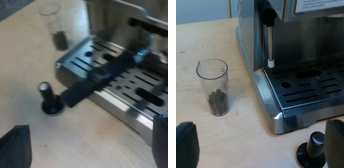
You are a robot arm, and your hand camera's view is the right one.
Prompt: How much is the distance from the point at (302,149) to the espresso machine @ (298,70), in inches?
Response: approx. 6.3 inches

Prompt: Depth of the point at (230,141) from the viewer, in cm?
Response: approx. 38.3 centimeters

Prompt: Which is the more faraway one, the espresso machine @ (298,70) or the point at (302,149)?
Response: the espresso machine @ (298,70)

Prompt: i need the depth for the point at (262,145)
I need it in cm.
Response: approx. 38.0 centimeters

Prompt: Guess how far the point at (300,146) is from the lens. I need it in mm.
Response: approx. 370 millimeters

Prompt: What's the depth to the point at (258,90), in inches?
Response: approx. 16.4 inches

